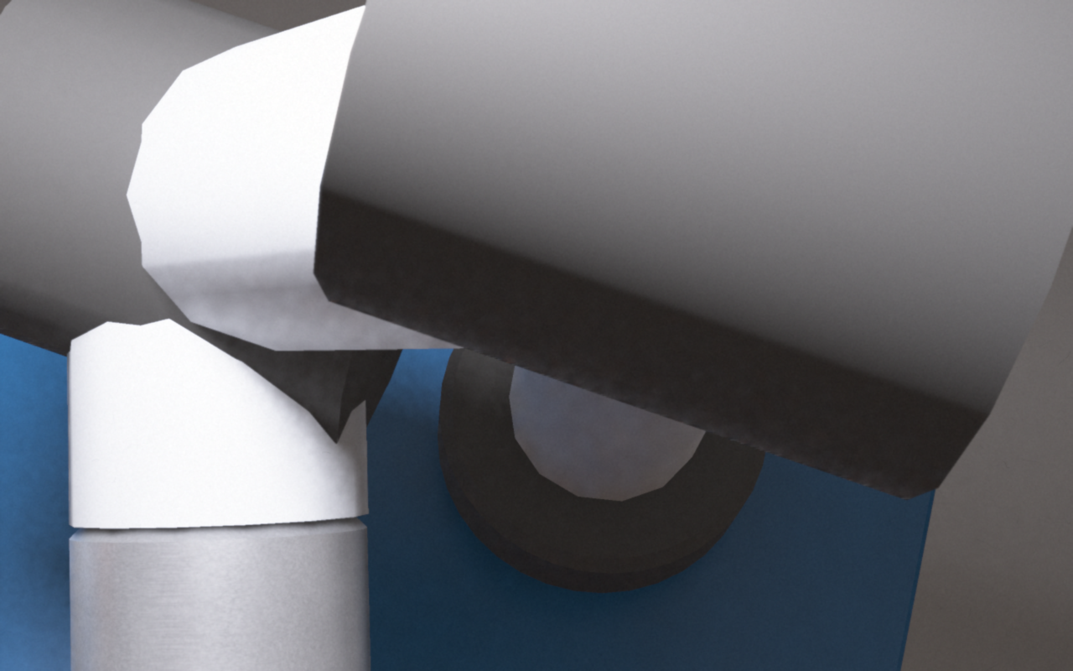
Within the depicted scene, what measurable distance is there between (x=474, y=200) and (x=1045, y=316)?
4.764ft

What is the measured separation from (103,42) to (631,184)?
172 mm

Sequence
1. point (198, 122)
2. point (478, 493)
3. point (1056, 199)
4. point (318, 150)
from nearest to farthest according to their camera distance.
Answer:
point (1056, 199) < point (318, 150) < point (198, 122) < point (478, 493)

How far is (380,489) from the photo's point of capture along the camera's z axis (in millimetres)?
576

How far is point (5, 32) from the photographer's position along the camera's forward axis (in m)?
0.341

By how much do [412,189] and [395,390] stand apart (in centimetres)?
37.7

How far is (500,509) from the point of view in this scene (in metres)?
0.540

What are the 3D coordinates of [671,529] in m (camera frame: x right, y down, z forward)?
(0.044, 0.064, 0.542)

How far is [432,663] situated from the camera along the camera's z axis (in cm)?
55.4

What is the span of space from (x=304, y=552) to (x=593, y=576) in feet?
0.694

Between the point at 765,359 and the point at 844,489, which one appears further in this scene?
the point at 844,489

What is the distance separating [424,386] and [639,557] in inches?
4.16

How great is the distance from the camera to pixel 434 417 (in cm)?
58.7

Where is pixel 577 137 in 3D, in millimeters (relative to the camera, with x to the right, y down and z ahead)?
(5, -25, 208)

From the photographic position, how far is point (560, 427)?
1.637ft

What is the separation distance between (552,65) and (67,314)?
0.574 ft

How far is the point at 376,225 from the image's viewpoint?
0.221 meters

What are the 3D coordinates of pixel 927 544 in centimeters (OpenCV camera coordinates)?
(35.1, 18.8, 148.3)

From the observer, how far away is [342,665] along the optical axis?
35.3 cm

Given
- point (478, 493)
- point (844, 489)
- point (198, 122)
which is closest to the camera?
point (198, 122)

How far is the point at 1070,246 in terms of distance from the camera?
5.287 ft

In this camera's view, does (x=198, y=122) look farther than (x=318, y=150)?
Yes
